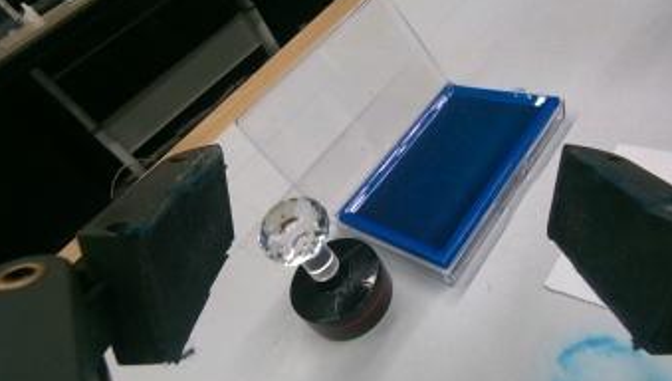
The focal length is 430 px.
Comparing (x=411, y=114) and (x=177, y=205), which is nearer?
(x=177, y=205)

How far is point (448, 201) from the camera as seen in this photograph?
0.239 metres

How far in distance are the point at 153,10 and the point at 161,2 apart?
42 millimetres

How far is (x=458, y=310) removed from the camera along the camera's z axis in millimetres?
208

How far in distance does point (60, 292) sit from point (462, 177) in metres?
0.217

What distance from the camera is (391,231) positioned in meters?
0.242

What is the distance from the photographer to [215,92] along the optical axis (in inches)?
71.80

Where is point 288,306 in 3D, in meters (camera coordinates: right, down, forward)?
(-0.028, 0.069, 0.258)

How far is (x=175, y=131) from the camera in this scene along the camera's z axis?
71.77 inches

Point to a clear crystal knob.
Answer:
(296,233)

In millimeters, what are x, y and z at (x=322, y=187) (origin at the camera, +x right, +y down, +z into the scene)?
(-9, -2, 319)

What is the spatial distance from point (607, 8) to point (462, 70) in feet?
0.384

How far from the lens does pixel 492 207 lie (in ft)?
0.741

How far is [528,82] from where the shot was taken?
299 millimetres

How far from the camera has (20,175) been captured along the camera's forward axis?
147.8cm

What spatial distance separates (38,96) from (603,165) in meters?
1.693

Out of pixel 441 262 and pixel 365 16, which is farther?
pixel 365 16

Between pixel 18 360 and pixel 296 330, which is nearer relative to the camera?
pixel 18 360
